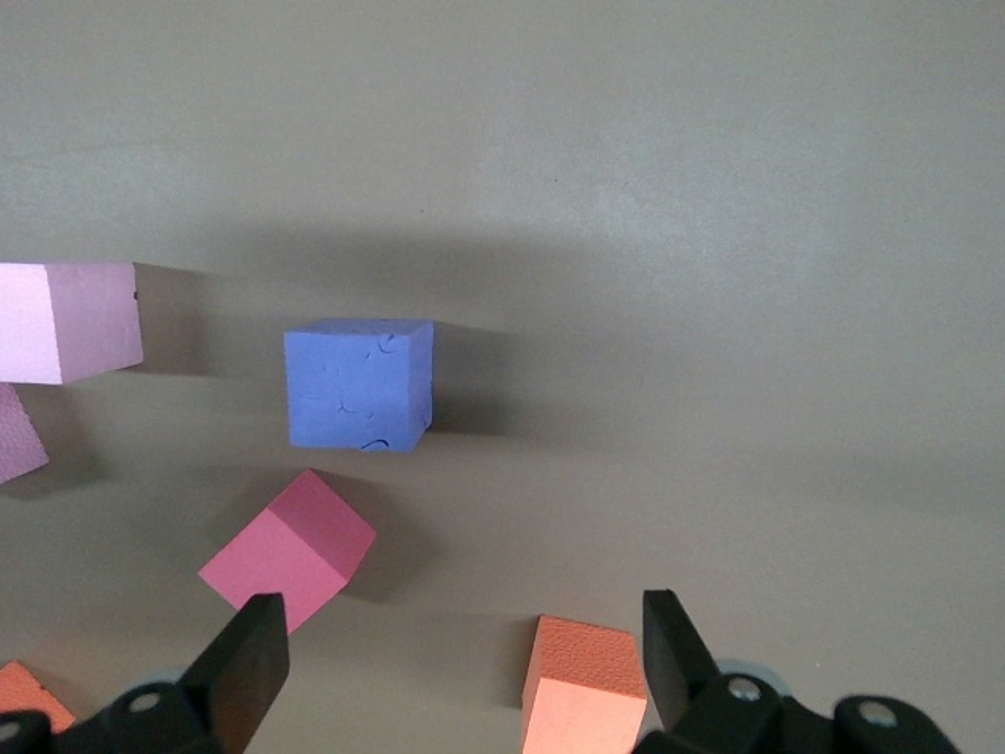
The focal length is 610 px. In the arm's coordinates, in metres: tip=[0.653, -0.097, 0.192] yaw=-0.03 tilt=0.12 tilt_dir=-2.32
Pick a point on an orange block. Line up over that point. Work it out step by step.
Orange block: pixel (584, 690)
Spot straight below the gripper: (511, 411)
Error right in the image ≈ 0.042 m
Error up in the image ≈ -0.141 m
Image right, in the arm's axes = (cos(yaw), sin(yaw)) = (cos(-0.03), sin(-0.03)) = (1.000, -0.030)
Image up, in the arm's axes = (-sin(yaw), cos(yaw)) = (0.030, 1.000)
Move = error right × image right + error up × image up = 0.042 × (1.000, -0.030) + (-0.141) × (0.030, 1.000) = (0.038, -0.142) m
Goal = tip + move = (0.653, -0.097) + (0.038, -0.142) = (0.691, -0.239) m
Length of the move = √(0.038² + (-0.142)²) = 0.147 m
Lined up already (within 0.02 m)? 0.147 ≥ 0.02, so no
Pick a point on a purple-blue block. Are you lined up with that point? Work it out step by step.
Purple-blue block: pixel (357, 373)
Spot straight below the gripper: (511, 411)
Error right in the image ≈ -0.071 m
Error up in the image ≈ 0.034 m
Image right, in the arm's axes = (cos(yaw), sin(yaw)) = (cos(-0.03), sin(-0.03)) = (1.000, -0.030)
Image up, in the arm's axes = (-sin(yaw), cos(yaw)) = (0.030, 1.000)
Move = error right × image right + error up × image up = -0.071 × (1.000, -0.030) + 0.034 × (0.030, 1.000) = (-0.070, 0.036) m
Goal = tip + move = (0.653, -0.097) + (-0.070, 0.036) = (0.583, -0.061) m
Length of the move = √((-0.070)² + 0.036²) = 0.079 m
Lined up (within 0.02 m)? 0.079 ≥ 0.02, so no
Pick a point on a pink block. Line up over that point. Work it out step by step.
Pink block: pixel (302, 549)
Spot straight below the gripper: (511, 411)
Error right in the image ≈ -0.107 m
Error up in the image ≈ -0.060 m
Image right, in the arm's axes = (cos(yaw), sin(yaw)) = (cos(-0.03), sin(-0.03)) = (1.000, -0.030)
Image up, in the arm's axes = (-sin(yaw), cos(yaw)) = (0.030, 1.000)
Move = error right × image right + error up × image up = -0.107 × (1.000, -0.030) + (-0.060) × (0.030, 1.000) = (-0.109, -0.057) m
Goal = tip + move = (0.653, -0.097) + (-0.109, -0.057) = (0.544, -0.154) m
Length of the move = √((-0.109)² + (-0.057)²) = 0.123 m
Lined up already (within 0.02 m)? 0.123 ≥ 0.02, so no
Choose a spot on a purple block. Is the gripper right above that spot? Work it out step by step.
Purple block: pixel (22, 454)
Spot straight below the gripper: (511, 411)
Error right in the image ≈ -0.295 m
Error up in the image ≈ -0.026 m
Image right, in the arm's axes = (cos(yaw), sin(yaw)) = (cos(-0.03), sin(-0.03)) = (1.000, -0.030)
Image up, in the arm's axes = (-sin(yaw), cos(yaw)) = (0.030, 1.000)
Move = error right × image right + error up × image up = -0.295 × (1.000, -0.030) + (-0.026) × (0.030, 1.000) = (-0.296, -0.017) m
Goal = tip + move = (0.653, -0.097) + (-0.296, -0.017) = (0.357, -0.114) m
Length of the move = √((-0.296)² + (-0.017)²) = 0.296 m
Lined up (within 0.02 m)? 0.296 ≥ 0.02, so no
